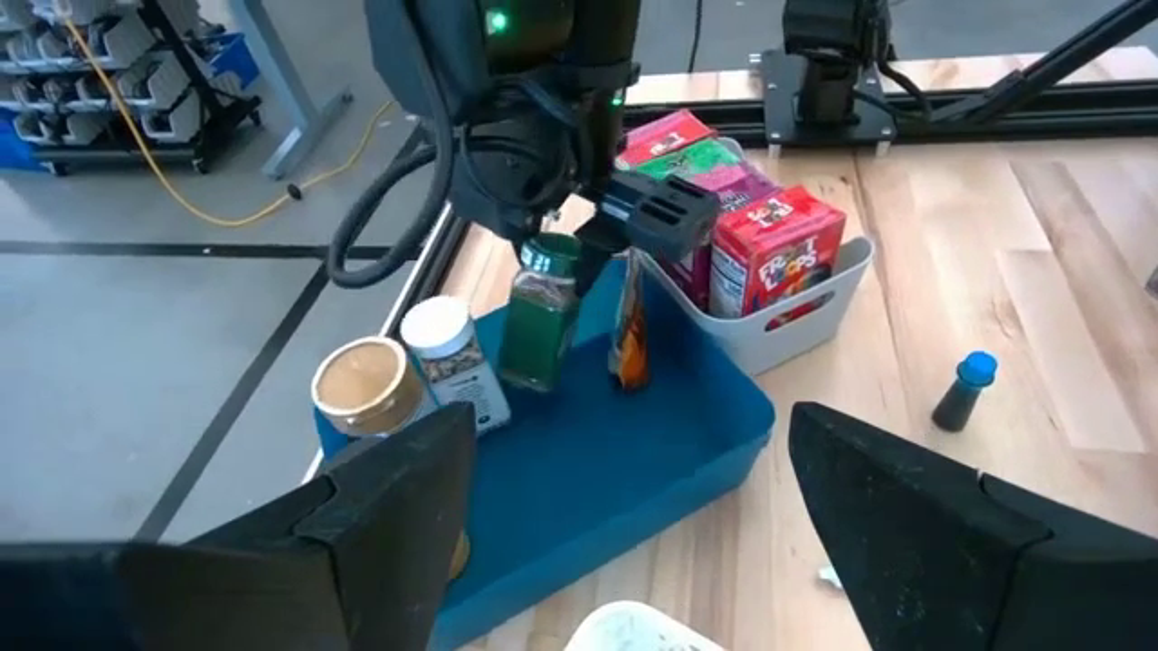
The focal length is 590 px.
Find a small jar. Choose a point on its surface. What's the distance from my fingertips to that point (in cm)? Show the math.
Where the fingertips would meet: pixel (638, 433), depth ≈ 11.0 cm
Small jar: pixel (545, 299), depth ≈ 38.2 cm
Ahead = object depth - fingertip depth = 38.2 - 11.0 = 27.2 cm
Right of the fingertips ≈ -3.5 cm
Down from the fingertips ≈ -4.0 cm
Distance = √(ahead² + right² + down²) = √(27.2² + (-3.5)² + (-4.0)²) = 27.7 cm
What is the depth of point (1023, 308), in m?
0.446
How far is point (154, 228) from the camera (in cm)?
233.4
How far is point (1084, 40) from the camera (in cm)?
50.8
